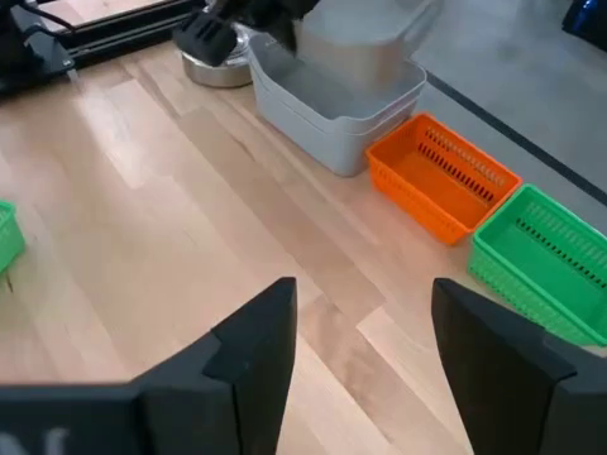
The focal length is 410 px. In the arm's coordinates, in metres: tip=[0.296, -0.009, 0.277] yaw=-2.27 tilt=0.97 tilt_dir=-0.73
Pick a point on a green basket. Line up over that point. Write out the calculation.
Green basket: pixel (549, 263)
Going straight down, the gripper lands at: (330, 445)
Gap right in the picture ≈ 0.249 m
Gap up in the picture ≈ 0.187 m
Picture right, in the arm's axes = (cos(yaw), sin(yaw)) = (cos(-2.27), sin(-2.27)) = (-0.644, -0.765)
Picture up, in the arm's axes = (-sin(yaw), cos(yaw)) = (0.765, -0.644)
Move = gap right × picture right + gap up × picture up = 0.249 × (-0.644, -0.765) + 0.187 × (0.765, -0.644) = (-0.017, -0.311) m
New position = tip + move = (0.296, -0.009) + (-0.017, -0.311) = (0.279, -0.320) m
Length of the move = √((-0.017)² + (-0.311)²) = 0.311 m
Lined up before moving (within 0.02 m)? 0.311 ≥ 0.02, so no
